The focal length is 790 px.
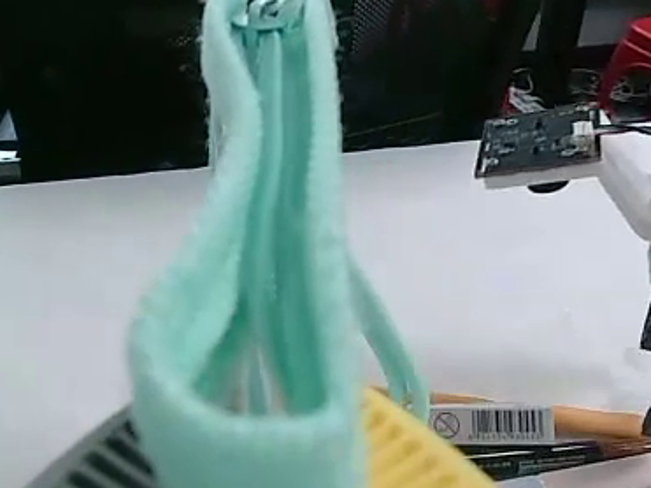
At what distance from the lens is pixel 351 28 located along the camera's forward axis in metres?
0.607

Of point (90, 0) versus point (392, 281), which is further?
point (90, 0)

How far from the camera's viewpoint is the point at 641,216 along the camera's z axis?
24.8 cm

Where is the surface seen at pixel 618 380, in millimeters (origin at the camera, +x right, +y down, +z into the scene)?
(131, 61, 363)

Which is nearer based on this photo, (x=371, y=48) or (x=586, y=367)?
(x=586, y=367)

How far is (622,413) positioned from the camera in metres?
0.344

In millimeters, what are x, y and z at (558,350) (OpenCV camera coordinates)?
(109, 49, 377)

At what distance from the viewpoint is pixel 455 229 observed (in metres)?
0.454

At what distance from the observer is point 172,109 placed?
2.074ft

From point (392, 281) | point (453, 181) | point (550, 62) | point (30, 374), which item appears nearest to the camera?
point (30, 374)

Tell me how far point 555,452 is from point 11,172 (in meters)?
0.554

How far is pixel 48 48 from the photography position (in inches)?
22.74

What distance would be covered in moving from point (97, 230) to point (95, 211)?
0.020 metres

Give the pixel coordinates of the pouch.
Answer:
[267, 295]

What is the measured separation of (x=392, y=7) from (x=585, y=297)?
0.300m

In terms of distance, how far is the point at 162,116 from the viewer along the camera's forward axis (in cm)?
63.6

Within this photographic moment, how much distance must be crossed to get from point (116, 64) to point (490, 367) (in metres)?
0.378

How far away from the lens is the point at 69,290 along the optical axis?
1.305 feet
